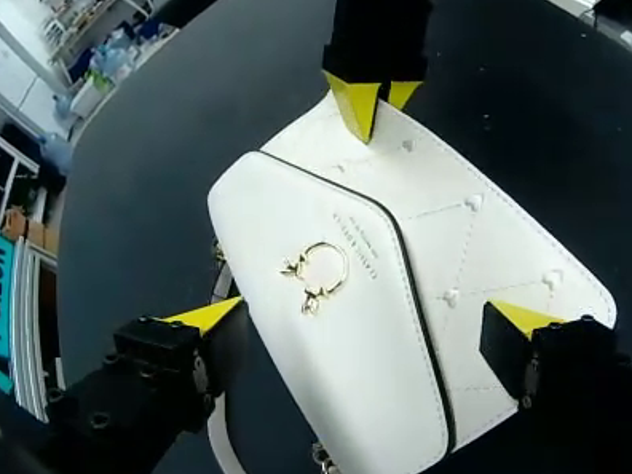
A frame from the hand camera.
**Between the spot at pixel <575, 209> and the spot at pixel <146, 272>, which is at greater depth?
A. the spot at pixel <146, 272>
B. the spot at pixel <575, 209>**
A. the spot at pixel <146, 272>

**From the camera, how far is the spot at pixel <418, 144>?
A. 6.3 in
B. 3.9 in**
A. 6.3 in

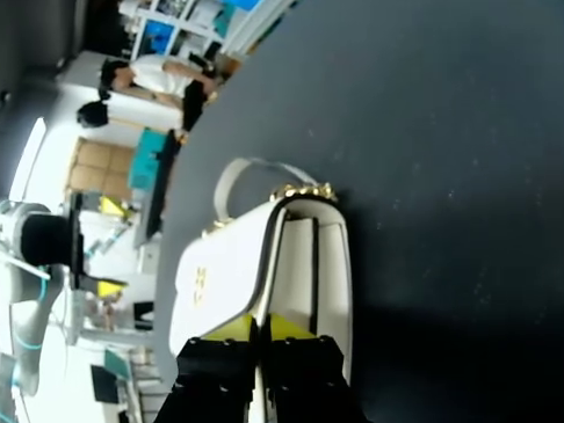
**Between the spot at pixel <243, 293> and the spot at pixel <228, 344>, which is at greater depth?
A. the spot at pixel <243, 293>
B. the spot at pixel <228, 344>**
A. the spot at pixel <243, 293>

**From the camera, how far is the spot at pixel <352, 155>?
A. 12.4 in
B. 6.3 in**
B. 6.3 in

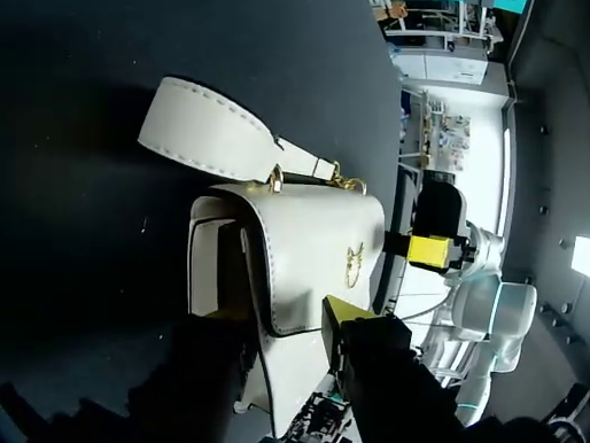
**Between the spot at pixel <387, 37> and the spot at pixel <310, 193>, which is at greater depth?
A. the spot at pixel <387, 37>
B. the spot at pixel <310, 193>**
A. the spot at pixel <387, 37>

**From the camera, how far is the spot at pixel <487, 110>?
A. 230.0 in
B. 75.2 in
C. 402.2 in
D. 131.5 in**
D. 131.5 in

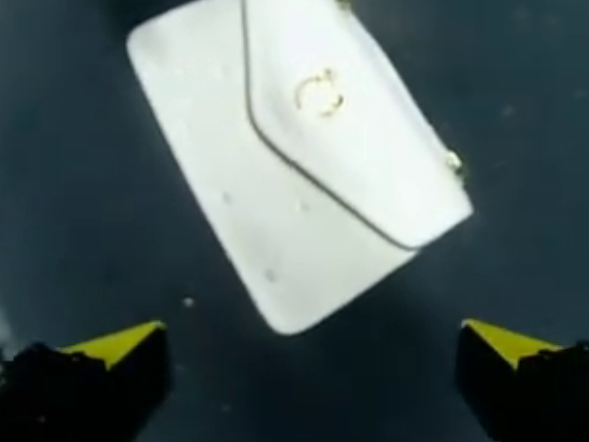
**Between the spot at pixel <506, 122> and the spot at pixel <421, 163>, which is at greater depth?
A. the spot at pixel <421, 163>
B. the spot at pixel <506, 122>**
B. the spot at pixel <506, 122>

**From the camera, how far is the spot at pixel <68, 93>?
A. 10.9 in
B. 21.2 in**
A. 10.9 in

